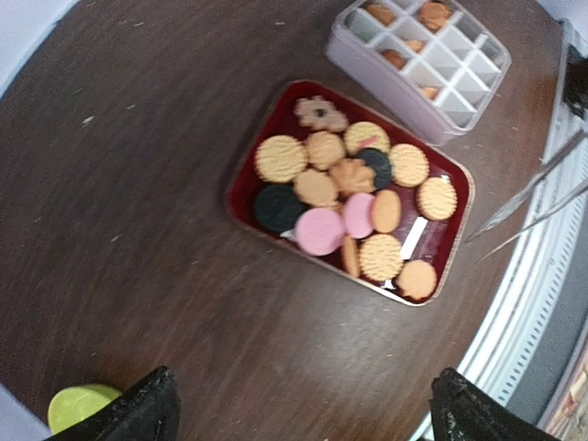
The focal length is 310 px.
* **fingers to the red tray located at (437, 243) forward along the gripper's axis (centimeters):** 22.7
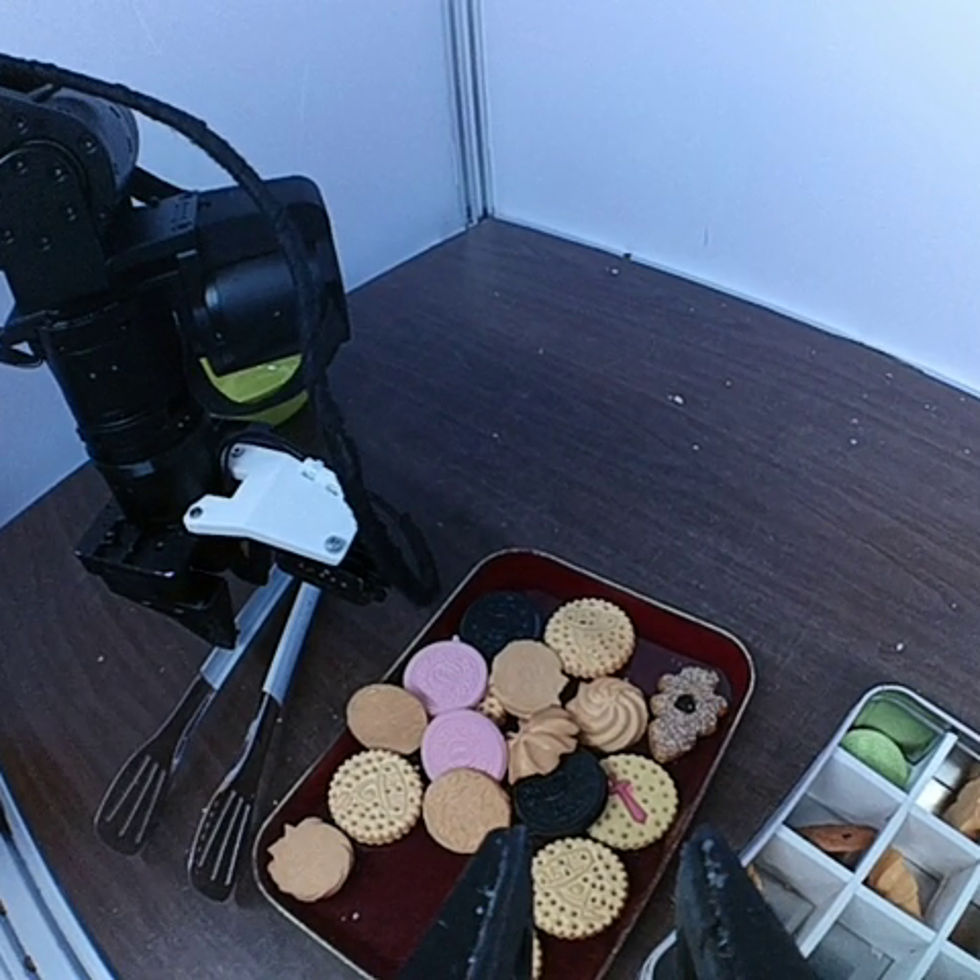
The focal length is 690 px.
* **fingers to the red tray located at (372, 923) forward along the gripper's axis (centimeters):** 9.5
